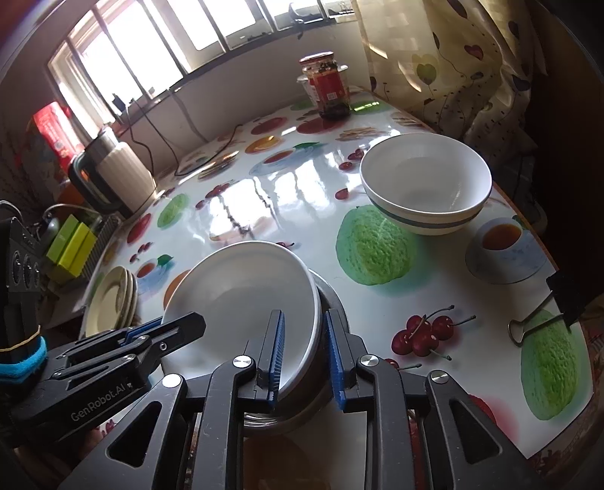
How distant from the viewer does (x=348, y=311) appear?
17.6 centimetres

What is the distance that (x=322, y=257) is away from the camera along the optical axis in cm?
21.4

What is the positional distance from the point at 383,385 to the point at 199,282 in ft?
0.46

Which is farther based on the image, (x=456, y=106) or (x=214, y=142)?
(x=214, y=142)

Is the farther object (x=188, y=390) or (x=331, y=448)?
(x=331, y=448)

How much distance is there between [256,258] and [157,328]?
0.08 metres

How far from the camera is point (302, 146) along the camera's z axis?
1.175 ft

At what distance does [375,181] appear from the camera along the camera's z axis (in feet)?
0.59

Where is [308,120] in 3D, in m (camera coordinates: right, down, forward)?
(0.015, -0.282, 0.426)

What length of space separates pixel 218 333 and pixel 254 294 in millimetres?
40

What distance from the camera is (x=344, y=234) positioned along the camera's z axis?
0.726 ft

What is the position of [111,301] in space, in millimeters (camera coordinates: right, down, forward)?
(-302, 72, 272)

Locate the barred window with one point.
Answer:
(177,49)

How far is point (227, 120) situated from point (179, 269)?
1.684 feet

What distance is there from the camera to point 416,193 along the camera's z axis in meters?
0.20

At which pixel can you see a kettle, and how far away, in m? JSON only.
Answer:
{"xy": [113, 177], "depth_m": 0.383}

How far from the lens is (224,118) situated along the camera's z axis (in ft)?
1.87

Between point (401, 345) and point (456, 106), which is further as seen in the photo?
point (456, 106)

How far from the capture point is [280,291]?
5.90 inches
